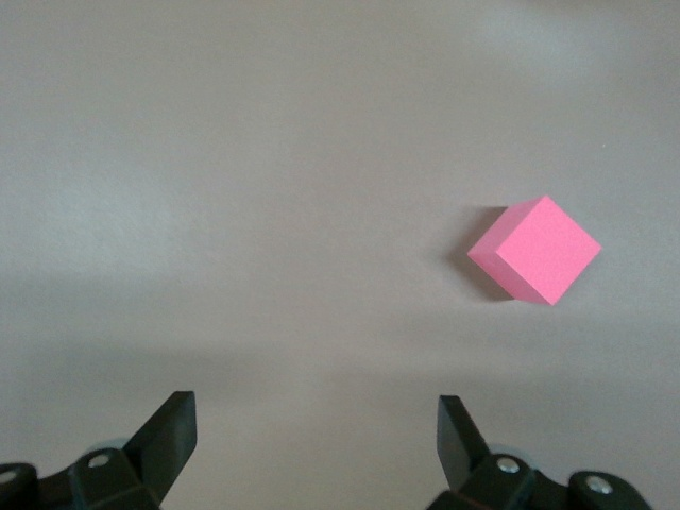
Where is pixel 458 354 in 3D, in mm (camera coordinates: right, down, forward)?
(100, 83, 359)

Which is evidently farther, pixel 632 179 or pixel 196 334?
pixel 632 179

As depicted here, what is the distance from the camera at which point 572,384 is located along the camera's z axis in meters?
0.363

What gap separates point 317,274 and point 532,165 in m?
0.217

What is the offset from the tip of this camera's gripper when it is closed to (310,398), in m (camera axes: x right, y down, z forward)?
(-0.017, 0.056, 0.186)

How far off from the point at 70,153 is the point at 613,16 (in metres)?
0.501

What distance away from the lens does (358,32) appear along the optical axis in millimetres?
364

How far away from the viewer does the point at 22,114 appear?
1.129 ft

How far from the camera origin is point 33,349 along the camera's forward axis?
1.112 feet

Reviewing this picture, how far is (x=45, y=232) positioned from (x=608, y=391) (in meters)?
0.507

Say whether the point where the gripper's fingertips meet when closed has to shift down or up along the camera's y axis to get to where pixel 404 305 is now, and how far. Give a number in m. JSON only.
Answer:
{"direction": "up", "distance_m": 0.022}

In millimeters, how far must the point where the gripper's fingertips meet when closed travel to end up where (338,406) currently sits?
198

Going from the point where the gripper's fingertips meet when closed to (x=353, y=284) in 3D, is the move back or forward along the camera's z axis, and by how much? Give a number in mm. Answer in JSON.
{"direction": "forward", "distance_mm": 191}

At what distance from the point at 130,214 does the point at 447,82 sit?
300 mm

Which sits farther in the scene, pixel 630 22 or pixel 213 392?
pixel 630 22

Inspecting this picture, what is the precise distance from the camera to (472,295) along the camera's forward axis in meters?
0.361

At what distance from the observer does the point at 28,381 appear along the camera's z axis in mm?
338

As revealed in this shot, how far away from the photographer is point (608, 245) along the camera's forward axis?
1.213ft

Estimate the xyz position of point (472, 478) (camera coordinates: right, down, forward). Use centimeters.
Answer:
(3.2, 5.4, 10.1)

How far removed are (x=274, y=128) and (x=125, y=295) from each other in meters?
0.190

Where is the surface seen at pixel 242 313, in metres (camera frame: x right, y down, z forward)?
(-0.085, 0.046, 0.349)

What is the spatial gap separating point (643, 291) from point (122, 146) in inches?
18.79

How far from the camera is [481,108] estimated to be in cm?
36.8

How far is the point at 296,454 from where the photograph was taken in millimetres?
348
